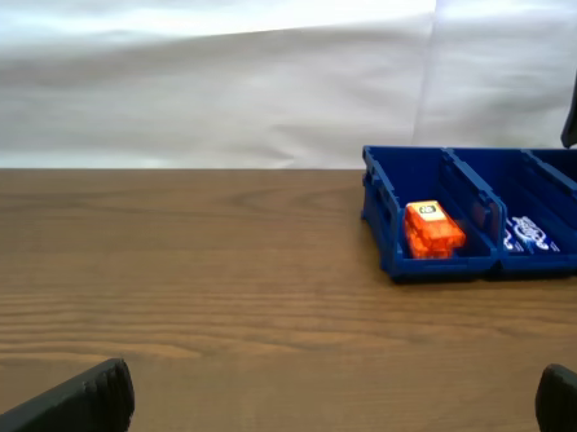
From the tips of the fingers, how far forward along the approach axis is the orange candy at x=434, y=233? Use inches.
11.5 inches
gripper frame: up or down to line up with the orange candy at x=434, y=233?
Down
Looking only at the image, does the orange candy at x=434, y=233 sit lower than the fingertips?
No
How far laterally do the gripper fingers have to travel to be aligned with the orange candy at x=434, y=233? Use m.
Right by 0.083 meters
